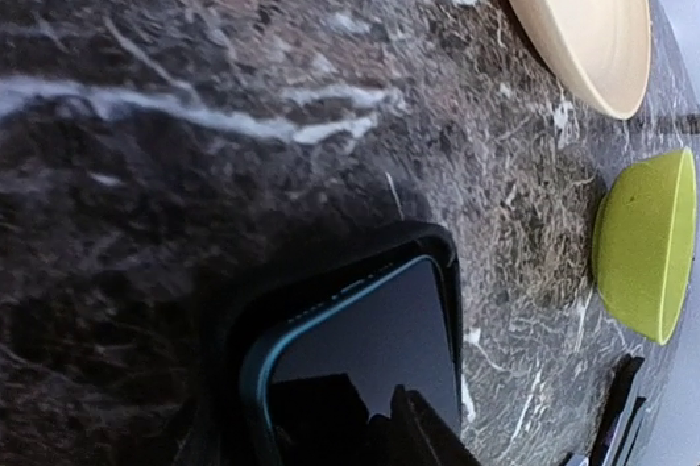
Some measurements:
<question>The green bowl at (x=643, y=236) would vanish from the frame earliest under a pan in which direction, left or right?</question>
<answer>left</answer>
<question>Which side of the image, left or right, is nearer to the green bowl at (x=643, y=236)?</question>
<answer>right</answer>
